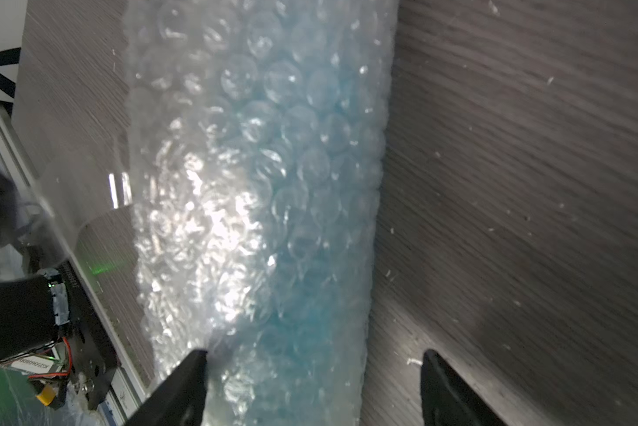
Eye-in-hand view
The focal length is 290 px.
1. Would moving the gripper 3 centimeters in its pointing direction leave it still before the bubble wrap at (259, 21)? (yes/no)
No
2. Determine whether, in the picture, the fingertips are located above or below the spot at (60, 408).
The fingertips appear above the spot at (60, 408) in the picture.
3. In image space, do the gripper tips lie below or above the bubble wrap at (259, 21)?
In the picture, the gripper tips are below the bubble wrap at (259, 21).
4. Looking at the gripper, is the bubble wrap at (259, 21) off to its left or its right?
Left, that's it.
